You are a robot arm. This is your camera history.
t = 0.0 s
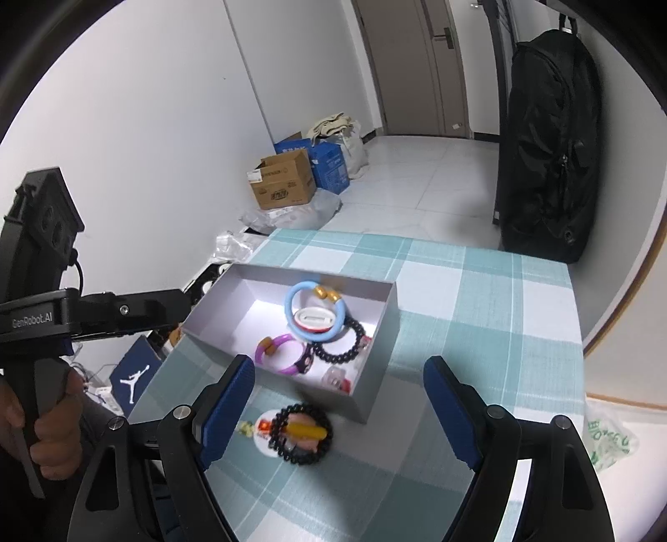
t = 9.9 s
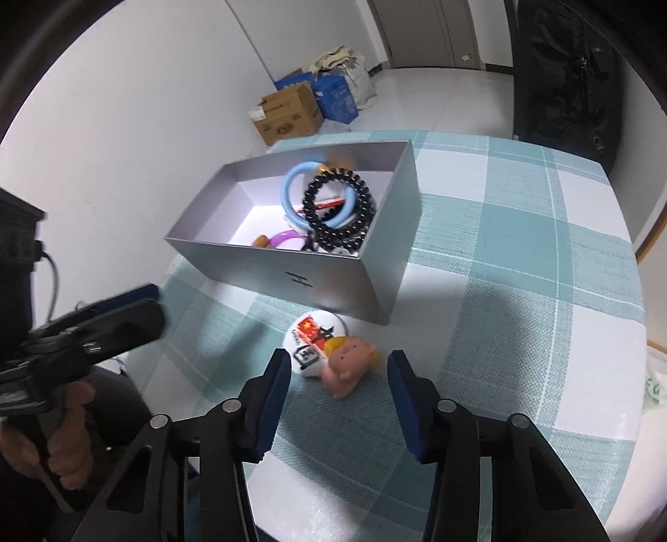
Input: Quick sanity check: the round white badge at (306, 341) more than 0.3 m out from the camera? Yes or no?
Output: no
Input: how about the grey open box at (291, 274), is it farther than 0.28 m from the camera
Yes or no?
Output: no
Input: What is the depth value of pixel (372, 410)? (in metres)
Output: 0.124 m
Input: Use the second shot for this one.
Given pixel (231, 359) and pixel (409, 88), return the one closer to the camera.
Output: pixel (231, 359)
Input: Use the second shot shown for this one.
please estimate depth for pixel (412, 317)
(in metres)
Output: 0.144 m
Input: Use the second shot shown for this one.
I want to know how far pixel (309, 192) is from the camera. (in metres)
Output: 0.162 m
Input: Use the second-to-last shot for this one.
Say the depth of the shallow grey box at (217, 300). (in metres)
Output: 0.251 m
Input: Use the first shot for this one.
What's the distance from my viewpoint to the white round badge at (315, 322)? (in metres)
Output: 0.233 m
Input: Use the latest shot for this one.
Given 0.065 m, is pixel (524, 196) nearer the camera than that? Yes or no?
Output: no
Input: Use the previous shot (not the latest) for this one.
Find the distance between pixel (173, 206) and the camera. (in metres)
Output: 0.854 m
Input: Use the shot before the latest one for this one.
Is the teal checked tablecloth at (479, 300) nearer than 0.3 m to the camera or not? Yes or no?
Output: yes
